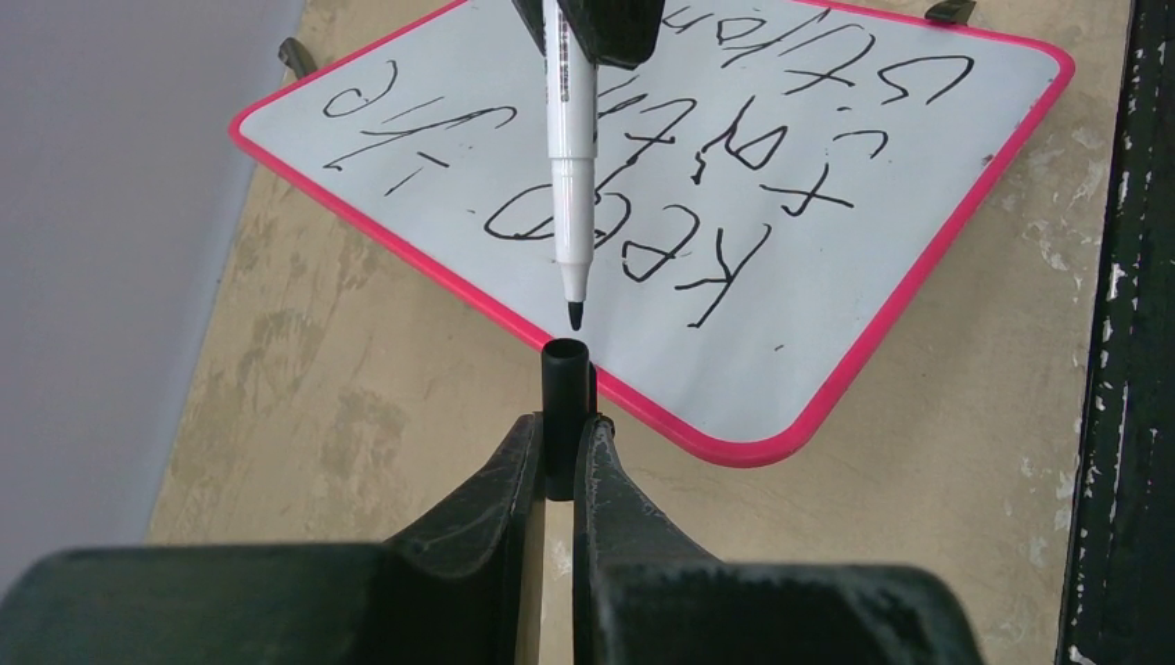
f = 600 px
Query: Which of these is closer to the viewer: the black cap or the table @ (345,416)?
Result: The black cap
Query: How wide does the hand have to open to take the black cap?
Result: Around 1.0 centimetres
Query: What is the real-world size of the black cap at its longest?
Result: Around 4.0 centimetres
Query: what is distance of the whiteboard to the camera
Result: Around 22.1 centimetres
